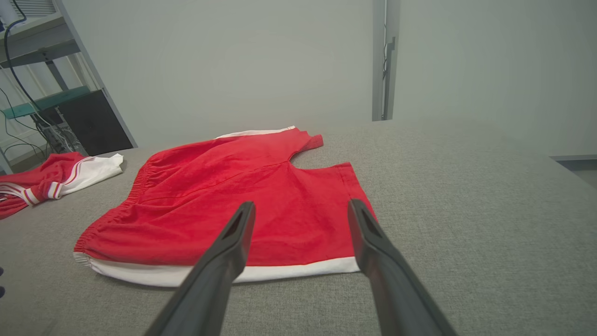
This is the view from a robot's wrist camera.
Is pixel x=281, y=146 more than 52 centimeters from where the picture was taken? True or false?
False

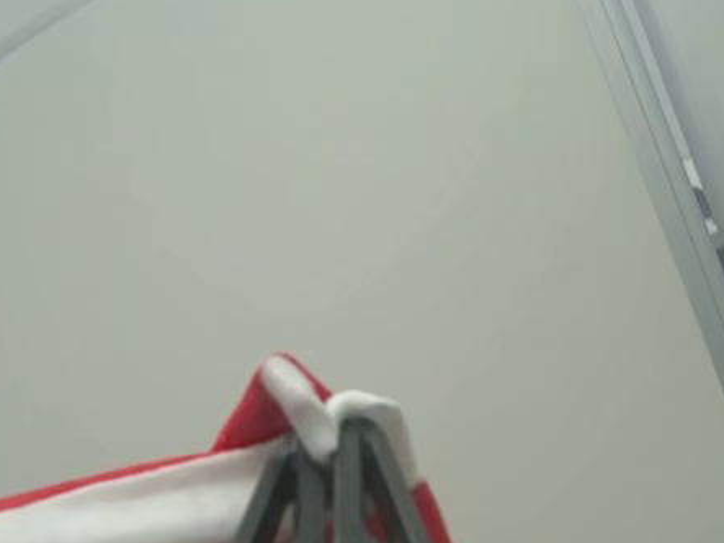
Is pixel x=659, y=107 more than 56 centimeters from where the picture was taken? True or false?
True

